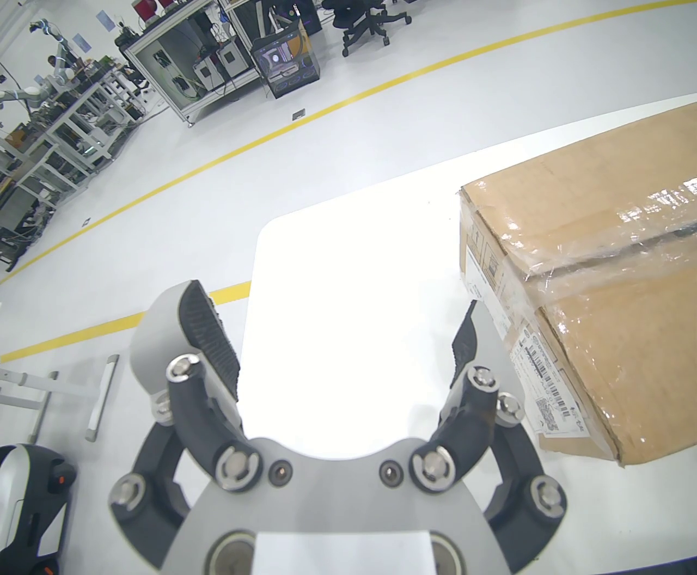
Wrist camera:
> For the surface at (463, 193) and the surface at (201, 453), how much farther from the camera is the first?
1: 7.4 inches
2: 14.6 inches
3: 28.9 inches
1
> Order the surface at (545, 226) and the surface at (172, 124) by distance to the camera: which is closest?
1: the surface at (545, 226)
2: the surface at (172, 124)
1
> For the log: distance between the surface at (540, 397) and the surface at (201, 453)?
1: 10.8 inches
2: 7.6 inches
1
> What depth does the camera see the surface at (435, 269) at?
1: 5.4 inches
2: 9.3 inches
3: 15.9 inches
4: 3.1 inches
3
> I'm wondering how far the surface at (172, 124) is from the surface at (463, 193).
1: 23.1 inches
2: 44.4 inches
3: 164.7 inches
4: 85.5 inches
3
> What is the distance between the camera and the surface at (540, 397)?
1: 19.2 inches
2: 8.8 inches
2
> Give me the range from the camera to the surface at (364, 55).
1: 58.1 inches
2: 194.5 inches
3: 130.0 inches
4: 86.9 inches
4
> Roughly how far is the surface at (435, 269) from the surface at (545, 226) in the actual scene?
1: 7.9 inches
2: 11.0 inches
1
